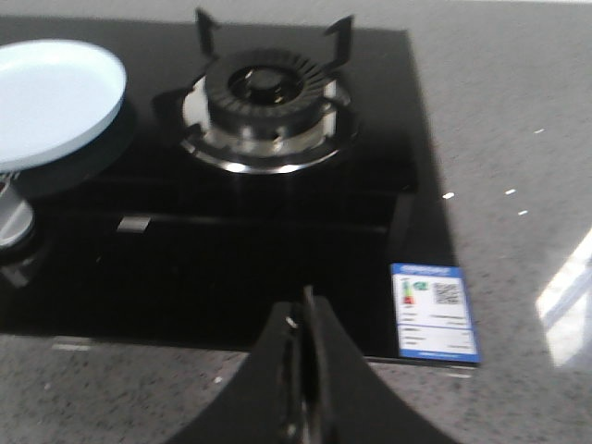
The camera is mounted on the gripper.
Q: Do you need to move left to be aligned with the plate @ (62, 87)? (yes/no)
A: yes
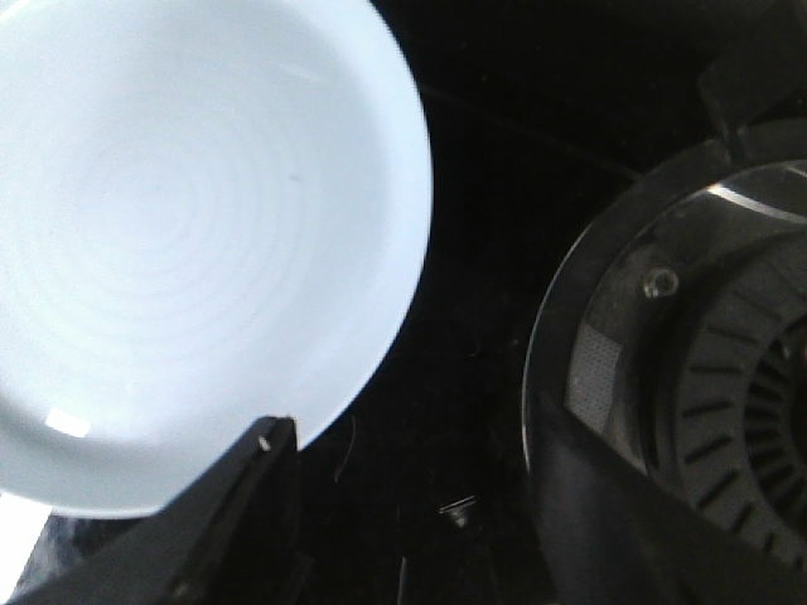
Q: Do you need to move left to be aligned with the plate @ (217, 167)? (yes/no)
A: yes
